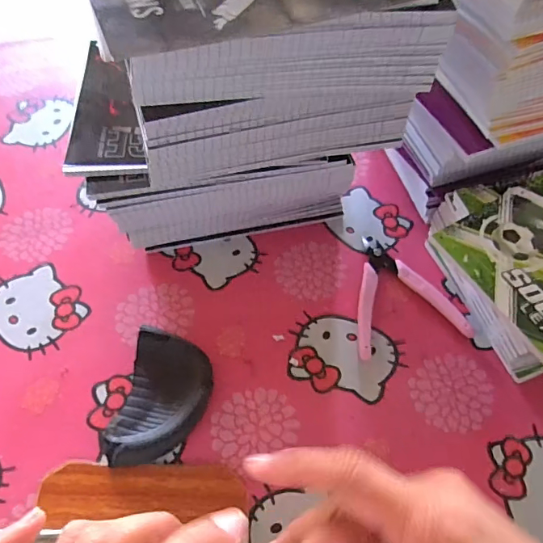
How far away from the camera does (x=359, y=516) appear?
0.168 meters

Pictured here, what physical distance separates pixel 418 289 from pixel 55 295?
326 millimetres

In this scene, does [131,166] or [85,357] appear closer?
[131,166]

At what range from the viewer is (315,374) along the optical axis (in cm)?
37.9

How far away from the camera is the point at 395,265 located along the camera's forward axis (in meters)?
0.428

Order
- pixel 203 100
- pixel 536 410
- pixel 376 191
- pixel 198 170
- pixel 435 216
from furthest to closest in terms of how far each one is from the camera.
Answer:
pixel 376 191 → pixel 435 216 → pixel 536 410 → pixel 198 170 → pixel 203 100

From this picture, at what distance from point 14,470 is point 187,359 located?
0.482 ft

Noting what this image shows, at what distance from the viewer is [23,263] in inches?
16.86

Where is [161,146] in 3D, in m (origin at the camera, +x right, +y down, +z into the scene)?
(-0.074, -0.084, 0.308)

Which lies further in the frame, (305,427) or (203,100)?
(305,427)

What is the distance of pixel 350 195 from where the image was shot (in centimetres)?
48.1

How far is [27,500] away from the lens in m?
0.324

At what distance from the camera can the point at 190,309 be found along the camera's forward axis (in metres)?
0.408

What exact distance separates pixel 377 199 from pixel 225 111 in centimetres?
22.9

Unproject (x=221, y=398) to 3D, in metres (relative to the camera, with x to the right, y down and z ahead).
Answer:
(-0.040, 0.101, 0.365)

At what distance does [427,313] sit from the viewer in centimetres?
40.7

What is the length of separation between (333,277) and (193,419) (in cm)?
17.7

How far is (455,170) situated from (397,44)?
4.85 inches

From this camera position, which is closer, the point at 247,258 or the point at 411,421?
the point at 411,421

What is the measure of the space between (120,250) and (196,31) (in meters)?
0.245

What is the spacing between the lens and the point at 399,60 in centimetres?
29.7

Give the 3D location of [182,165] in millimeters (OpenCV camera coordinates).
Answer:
(-63, -75, 323)

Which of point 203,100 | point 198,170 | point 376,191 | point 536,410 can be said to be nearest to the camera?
point 203,100
